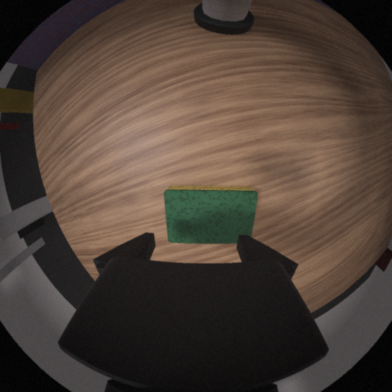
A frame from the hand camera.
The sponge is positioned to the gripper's right.
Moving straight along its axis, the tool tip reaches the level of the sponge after 3.7 cm.
